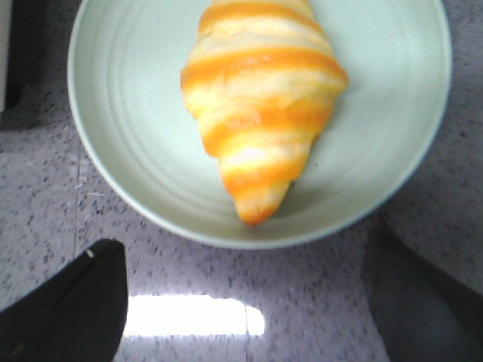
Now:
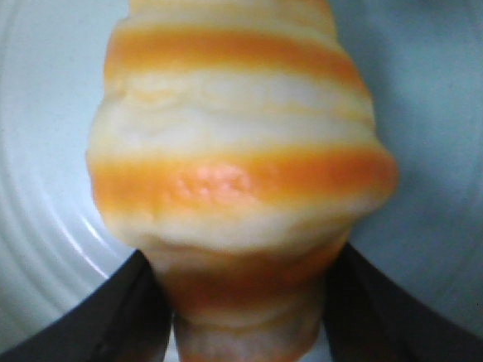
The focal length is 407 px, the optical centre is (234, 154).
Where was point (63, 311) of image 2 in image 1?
[153, 177]
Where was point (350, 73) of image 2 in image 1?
[316, 24]
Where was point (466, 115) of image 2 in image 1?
[385, 65]
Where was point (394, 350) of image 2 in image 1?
on the gripper
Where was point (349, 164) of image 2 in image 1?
[315, 54]
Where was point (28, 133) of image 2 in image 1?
[138, 79]
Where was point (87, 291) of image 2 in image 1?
[167, 168]
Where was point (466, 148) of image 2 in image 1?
[386, 82]
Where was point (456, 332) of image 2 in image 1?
on the gripper
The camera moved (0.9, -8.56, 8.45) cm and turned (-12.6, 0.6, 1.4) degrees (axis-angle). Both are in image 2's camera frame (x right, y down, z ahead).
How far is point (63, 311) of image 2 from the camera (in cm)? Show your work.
Same point in image 1: (153, 177)
Lens distortion: small
With the camera's turn undone = (153, 177) rotated by (12.6, -0.6, -1.4) degrees = (147, 89)
Shift in y = 89 - 311 = -222 px
Pixels from centre = 89 - 154 = -65 px
Depth = (focal length × move down - pixels from centre × move ahead) / shift = (407 × (-8.56) - (-65) × 8.45) / (-222) = (-3483.92 - (-549.25)) / (-222) = -2934.67 / (-222) = 13.2 cm
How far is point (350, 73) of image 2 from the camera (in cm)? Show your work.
Same point in image 1: (316, 24)
Lens distortion: small
With the camera's turn undone = (316, 24) rotated by (12.6, -0.6, -1.4) degrees = (315, -86)
Shift in y = -86 - 73 = -159 px
Pixels from centre = -86 - 154 = -240 px
Depth = (focal length × move down - pixels from centre × move ahead) / shift = (407 × (-8.56) - (-240) × 8.45) / (-159) = (-3483.92 - (-2028)) / (-159) = -1455.92 / (-159) = 9.2 cm
